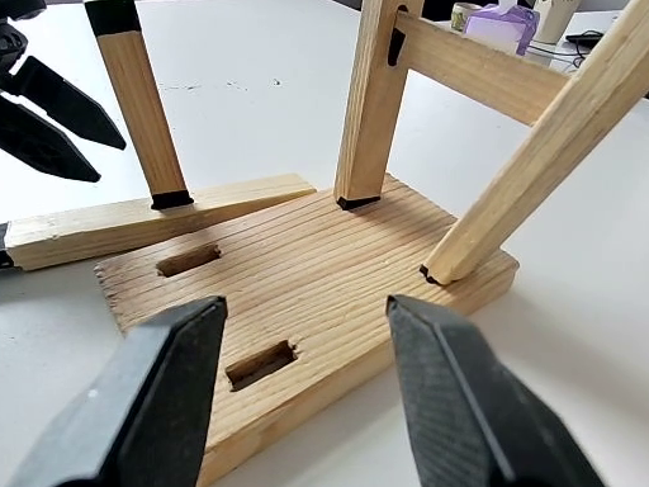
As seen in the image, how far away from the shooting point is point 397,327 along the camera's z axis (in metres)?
0.097

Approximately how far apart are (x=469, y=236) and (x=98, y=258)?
0.764 feet

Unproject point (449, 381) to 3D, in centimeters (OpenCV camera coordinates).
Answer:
(2.2, 2.4, 6.5)

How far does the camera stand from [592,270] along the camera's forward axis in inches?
11.28

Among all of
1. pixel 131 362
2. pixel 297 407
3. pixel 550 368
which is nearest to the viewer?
pixel 131 362

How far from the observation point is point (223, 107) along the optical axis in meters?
0.444

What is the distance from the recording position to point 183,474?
70 millimetres

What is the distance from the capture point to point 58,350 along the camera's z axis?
0.664 ft

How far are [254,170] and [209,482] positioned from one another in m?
0.258

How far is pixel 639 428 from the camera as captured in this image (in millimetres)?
193

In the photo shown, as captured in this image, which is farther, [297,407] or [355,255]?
[355,255]

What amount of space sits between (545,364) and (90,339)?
26.0 centimetres

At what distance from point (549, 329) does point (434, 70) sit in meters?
0.171

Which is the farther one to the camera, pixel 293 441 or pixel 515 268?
pixel 515 268

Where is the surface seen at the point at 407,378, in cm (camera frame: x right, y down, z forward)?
(2.0, 3.2, 8.8)

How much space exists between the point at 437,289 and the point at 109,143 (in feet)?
0.862

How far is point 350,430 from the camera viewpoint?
0.595 feet

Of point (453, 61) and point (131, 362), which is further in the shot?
point (453, 61)

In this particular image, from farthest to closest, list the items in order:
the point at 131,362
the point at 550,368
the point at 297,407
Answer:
the point at 550,368 > the point at 297,407 > the point at 131,362

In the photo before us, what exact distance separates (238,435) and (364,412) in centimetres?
6.7

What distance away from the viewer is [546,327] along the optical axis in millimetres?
241

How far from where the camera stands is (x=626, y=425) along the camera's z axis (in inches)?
7.65

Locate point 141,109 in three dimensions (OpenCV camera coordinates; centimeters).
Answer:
(-10.9, -7.9, 24.0)
